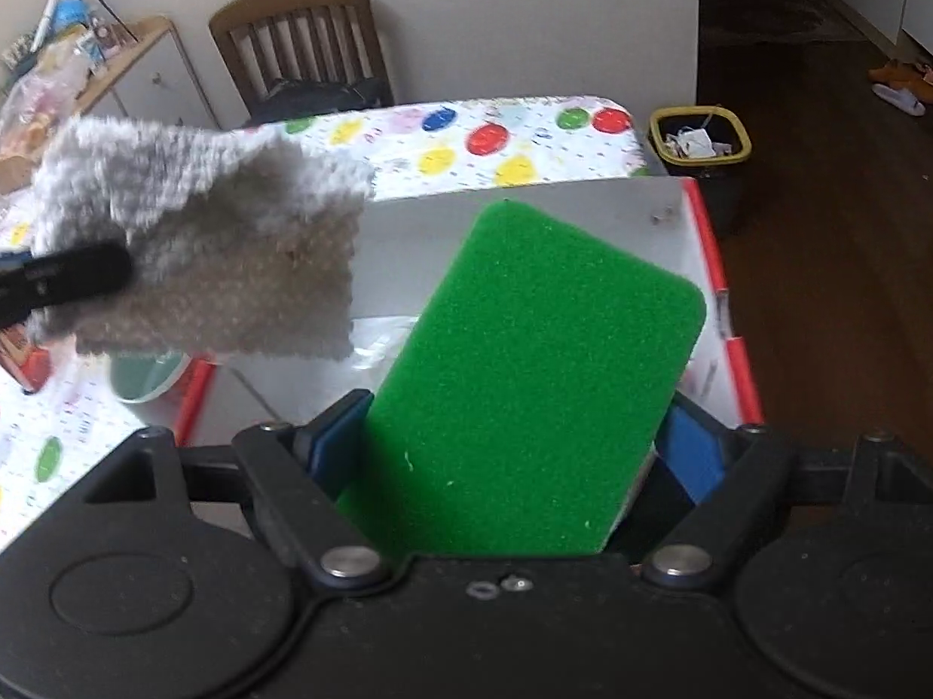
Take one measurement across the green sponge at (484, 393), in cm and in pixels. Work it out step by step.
Real span ≈ 6.3 cm
Endpoints: (400, 354), (639, 467)
Apparent span = √((639 − 400)² + (467 − 354)²) = 264 px
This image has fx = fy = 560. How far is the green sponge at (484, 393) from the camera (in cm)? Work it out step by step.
Distance = focal length × real span ÷ apparent span = 560 × 6.3 ÷ 264 = 13.4 cm
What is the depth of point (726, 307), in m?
0.25
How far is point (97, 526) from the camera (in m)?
0.06
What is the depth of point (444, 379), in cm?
12.9
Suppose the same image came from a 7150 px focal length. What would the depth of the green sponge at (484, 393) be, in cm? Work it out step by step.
Distance = focal length × real span ÷ apparent span = 7150 × 6.3 ÷ 264 = 170.6 cm
